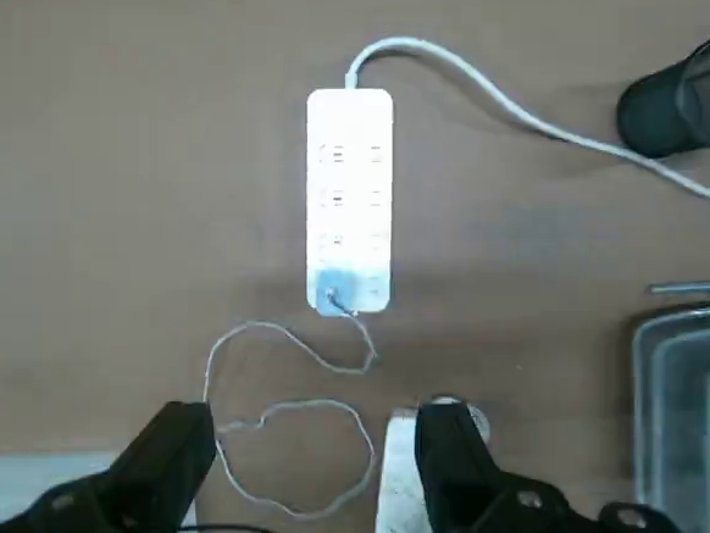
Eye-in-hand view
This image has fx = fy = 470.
Input: From the camera, how far is the spot at (x=615, y=120)? Say it as you would aloud.
Output: forty-six centimetres
Input: Tell me how far into the scene the spot at (x=439, y=290) sits, measured from the camera. Say it as you would aloud.
Output: forty-eight centimetres
Input: I want to know how far the spot at (x=582, y=478) is from the camera. Say it as you would aloud.
Output: fifty-one centimetres
Input: How far from the camera would you say the spot at (x=232, y=39) is? Say it as you would aloud.
Output: forty-five centimetres
